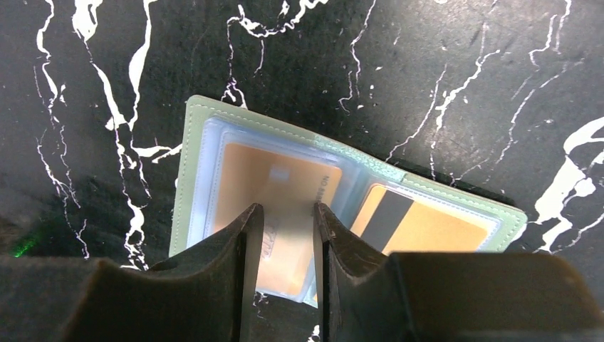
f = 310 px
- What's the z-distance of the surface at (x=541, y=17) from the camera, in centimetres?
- Roughly 10.5 centimetres.
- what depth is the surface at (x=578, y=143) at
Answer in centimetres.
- Roughly 12.1 centimetres from the viewpoint.
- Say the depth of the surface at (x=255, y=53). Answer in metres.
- Estimated at 0.127 metres.
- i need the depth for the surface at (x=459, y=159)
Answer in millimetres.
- 133 millimetres from the camera.
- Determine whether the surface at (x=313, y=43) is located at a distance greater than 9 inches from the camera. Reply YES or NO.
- NO
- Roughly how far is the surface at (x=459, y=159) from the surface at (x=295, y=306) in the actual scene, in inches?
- Around 5.2 inches.
